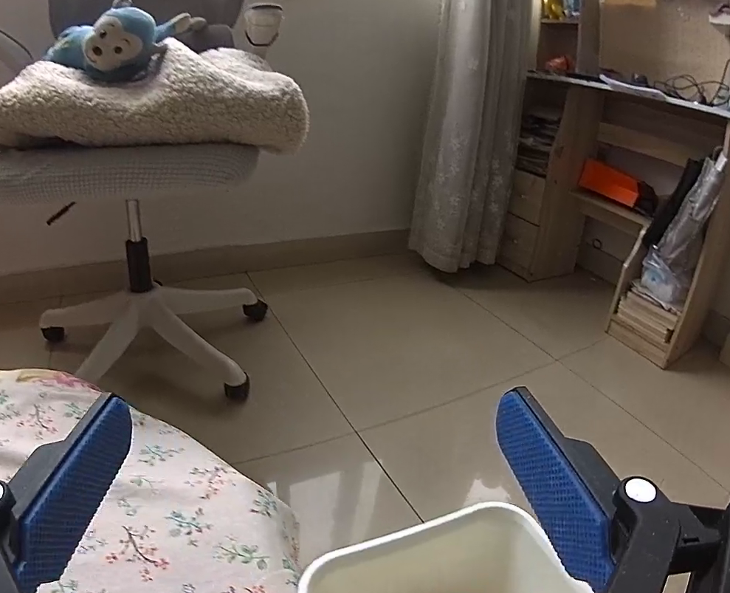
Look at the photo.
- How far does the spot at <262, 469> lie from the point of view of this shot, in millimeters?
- approx. 721 mm
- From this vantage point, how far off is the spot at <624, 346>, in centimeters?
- approx. 119.2 cm
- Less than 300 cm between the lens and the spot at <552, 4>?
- yes
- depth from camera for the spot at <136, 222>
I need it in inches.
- approx. 32.7 in
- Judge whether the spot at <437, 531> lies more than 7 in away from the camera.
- yes
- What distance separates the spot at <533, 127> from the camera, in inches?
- approx. 56.0 in
